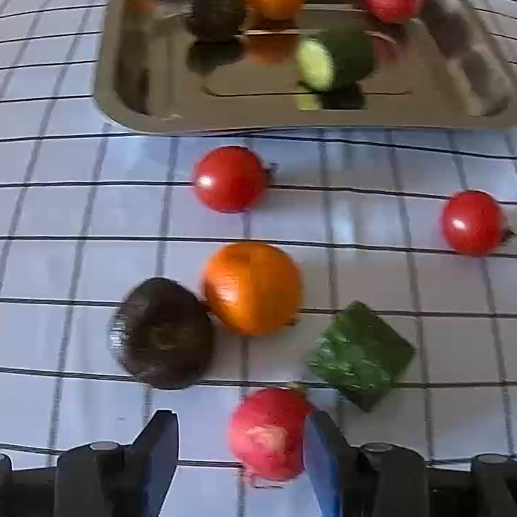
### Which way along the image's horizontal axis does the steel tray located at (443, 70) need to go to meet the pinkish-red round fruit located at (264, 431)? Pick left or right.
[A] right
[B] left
[B]

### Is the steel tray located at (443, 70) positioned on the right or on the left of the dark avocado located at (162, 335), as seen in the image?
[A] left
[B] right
[B]

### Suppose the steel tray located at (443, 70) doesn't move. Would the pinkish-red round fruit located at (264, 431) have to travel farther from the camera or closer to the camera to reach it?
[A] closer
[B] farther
[B]

